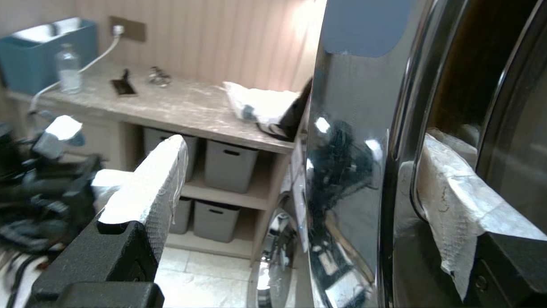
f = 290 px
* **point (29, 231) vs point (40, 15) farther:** Point (40, 15)
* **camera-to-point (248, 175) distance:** 47.1 in
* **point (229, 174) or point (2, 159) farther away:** Point (229, 174)
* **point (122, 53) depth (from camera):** 51.8 in
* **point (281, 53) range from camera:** 51.4 in
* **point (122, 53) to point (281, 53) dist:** 28.5 in
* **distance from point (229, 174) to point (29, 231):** 32.9 in
